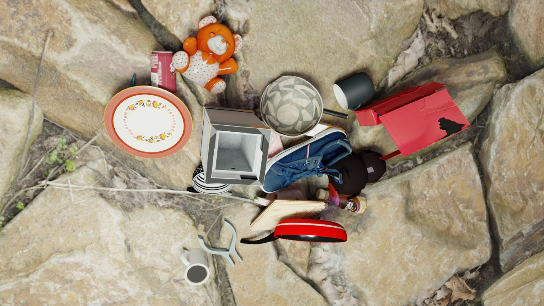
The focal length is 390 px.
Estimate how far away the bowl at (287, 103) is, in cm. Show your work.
Edge pixels: (259, 106), (323, 106)
True size parallel to the image plane ≈ 18.2 cm
Size in the image = 323 - 259 = 64 px
Depth = focal length · true size / size in the image = 390 · 18.2 / 64 = 110.9 cm
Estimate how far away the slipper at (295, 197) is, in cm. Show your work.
Edge pixels: (252, 199), (327, 204)
True size parallel to the image plane ≈ 23.1 cm
Size in the image = √((327 - 252)² + (204 - 199)²) = 75 px
Depth = focal length · true size / size in the image = 390 · 23.1 / 75 = 120.1 cm
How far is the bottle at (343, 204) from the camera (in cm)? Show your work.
Edge pixels: (316, 196), (366, 206)
True size parallel to the image plane ≈ 16.8 cm
Size in the image = √((366 - 316)² + (206 - 196)²) = 51 px
Depth = focal length · true size / size in the image = 390 · 16.8 / 51 = 128.5 cm
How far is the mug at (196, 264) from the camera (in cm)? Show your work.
Edge pixels: (195, 248), (195, 285)
True size parallel to the image plane ≈ 11.5 cm
Size in the image = 285 - 248 = 37 px
Depth = focal length · true size / size in the image = 390 · 11.5 / 37 = 121.2 cm
